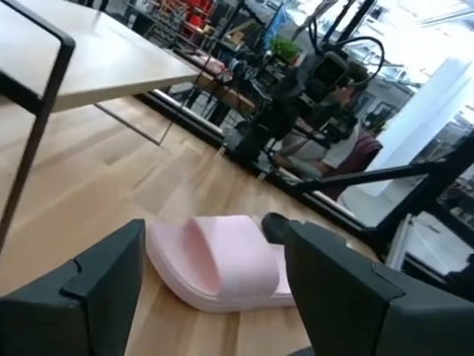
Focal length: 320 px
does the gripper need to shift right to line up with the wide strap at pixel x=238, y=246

yes

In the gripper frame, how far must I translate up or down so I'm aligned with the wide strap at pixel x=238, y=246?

down: 12.1 centimetres

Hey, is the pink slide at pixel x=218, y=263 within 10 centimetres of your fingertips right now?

no

